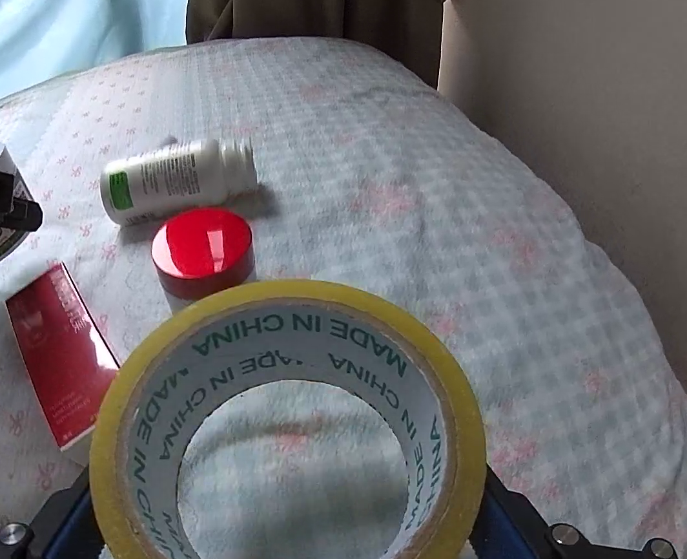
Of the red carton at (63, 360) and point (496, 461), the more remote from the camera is point (496, 461).
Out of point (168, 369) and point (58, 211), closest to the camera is point (168, 369).
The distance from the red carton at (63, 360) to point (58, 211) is 18.8 centimetres.
